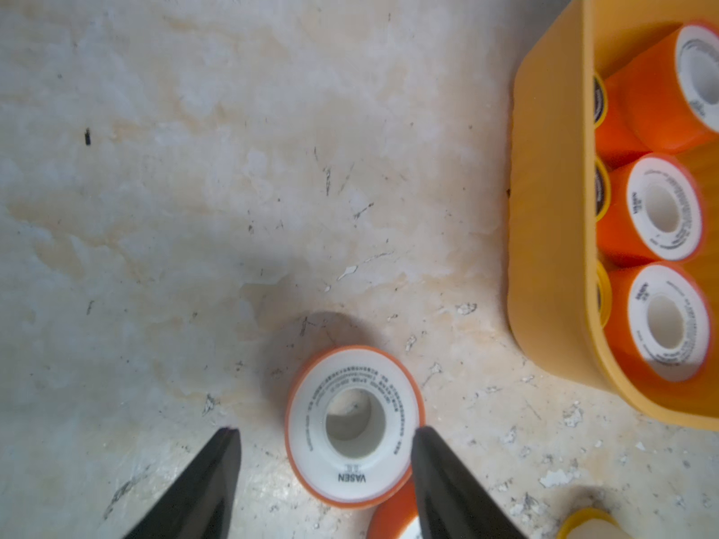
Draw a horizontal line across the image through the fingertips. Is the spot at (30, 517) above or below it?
below
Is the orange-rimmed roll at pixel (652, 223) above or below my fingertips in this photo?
above
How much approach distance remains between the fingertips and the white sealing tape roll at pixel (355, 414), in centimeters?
5.7 cm
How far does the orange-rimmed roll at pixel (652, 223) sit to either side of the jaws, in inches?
right 8.6 in
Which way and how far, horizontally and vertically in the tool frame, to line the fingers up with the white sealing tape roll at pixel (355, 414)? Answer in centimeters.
right 1.3 cm, down 5.9 cm
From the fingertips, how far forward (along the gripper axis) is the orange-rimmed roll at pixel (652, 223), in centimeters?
13.5 cm
